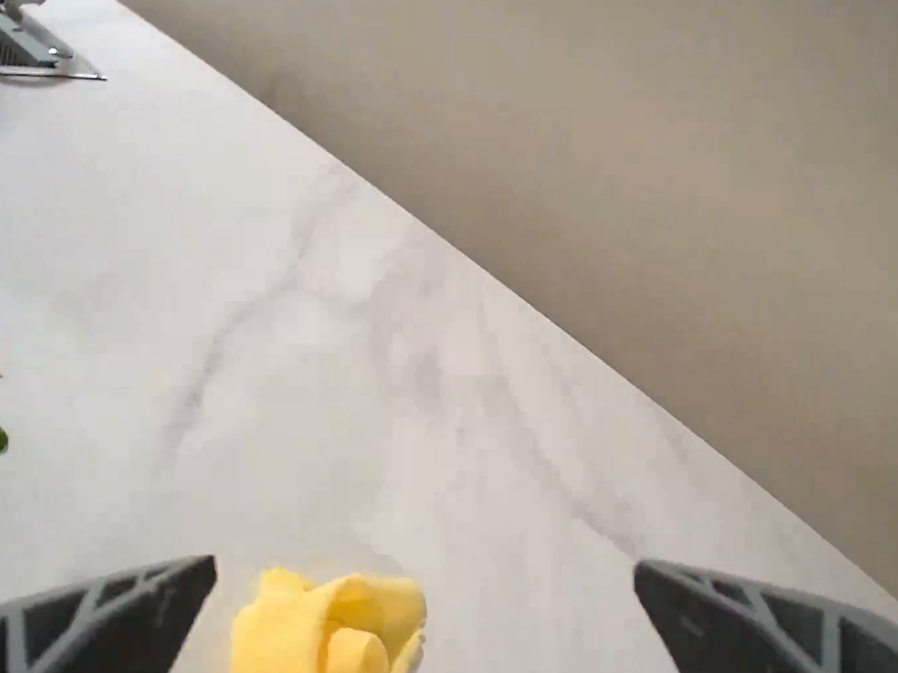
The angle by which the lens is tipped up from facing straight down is 62°.
